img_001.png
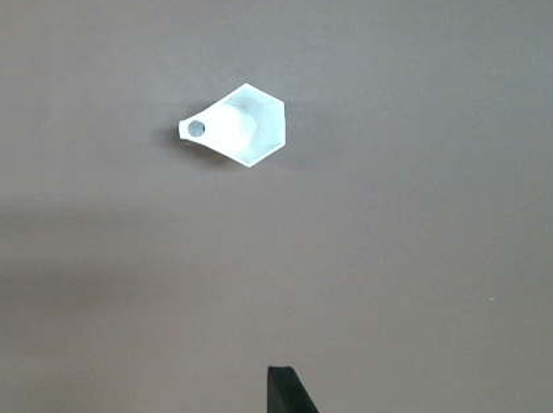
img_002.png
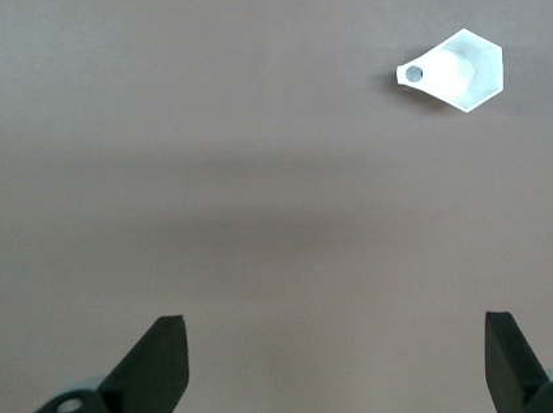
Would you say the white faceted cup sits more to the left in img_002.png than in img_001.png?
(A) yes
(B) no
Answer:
B
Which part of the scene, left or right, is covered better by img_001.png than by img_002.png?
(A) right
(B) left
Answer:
A
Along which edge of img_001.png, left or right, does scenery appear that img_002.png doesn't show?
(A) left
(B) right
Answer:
B
